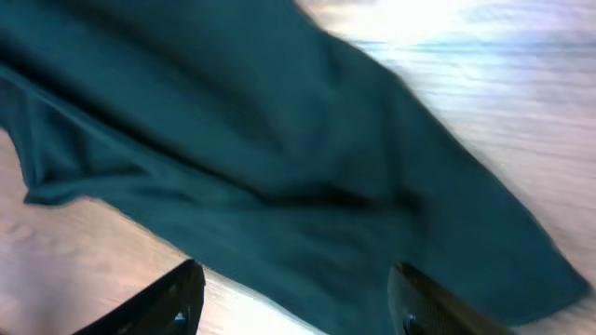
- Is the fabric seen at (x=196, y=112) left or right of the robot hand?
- Left.
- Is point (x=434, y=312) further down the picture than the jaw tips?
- Yes.
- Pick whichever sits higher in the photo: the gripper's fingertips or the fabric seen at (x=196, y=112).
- The fabric seen at (x=196, y=112).
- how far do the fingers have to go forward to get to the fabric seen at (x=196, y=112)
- ~15.4 centimeters.
